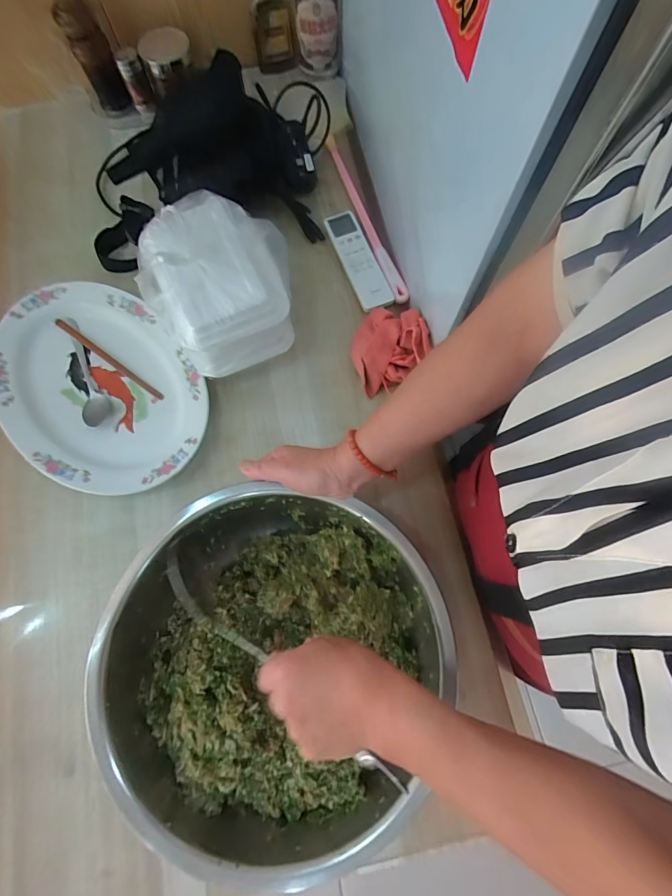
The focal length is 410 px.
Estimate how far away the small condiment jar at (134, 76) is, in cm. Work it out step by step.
Edges: (123, 48), (149, 112)
Real size ~ 11.2 cm
Size in the image = sqrt((149 - 123)**2 + (112 - 48)**2) = 69 px
Depth = focal length * real size / size in the image = 410 * 11.2 / 69 = 66.6 cm
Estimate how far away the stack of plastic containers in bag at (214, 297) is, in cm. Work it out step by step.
Edges: (210, 192), (210, 377)
Real size ~ 23.1 cm
Size in the image = 377 - 192 = 185 px
Depth = focal length * real size / size in the image = 410 * 23.1 / 185 = 51.2 cm
